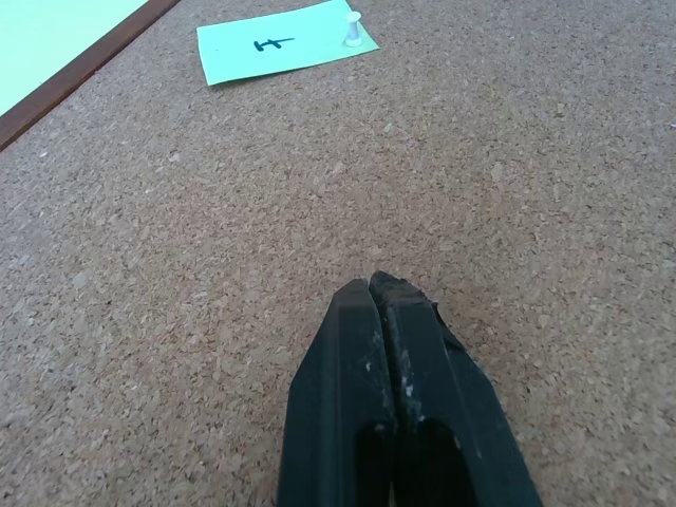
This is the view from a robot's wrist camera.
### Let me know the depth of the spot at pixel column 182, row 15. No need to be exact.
Its depth is about 23 cm.

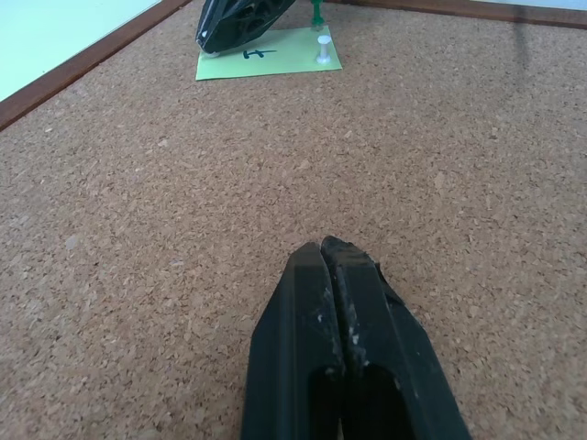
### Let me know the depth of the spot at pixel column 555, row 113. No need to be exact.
Its depth is about 15 cm.

